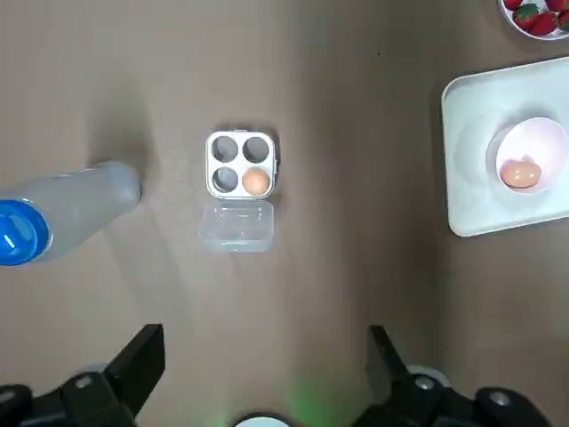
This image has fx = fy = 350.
Toward the bowl seen at (x=536, y=140), the four-cell egg carton seen at (x=237, y=224) must move in the image in this vertical direction: up.
to get centred horizontally in the frame, the bowl seen at (x=536, y=140) needs to go left.
In the frame, the bowl seen at (x=536, y=140) relative to the four-cell egg carton seen at (x=237, y=224) is on the right.
Compared with the egg box seen at (x=236, y=153), the bowl seen at (x=536, y=140) sits to the right in the photo.
Vertical direction in the photo, the four-cell egg carton seen at (x=237, y=224) to the egg box seen at (x=236, y=153): up.
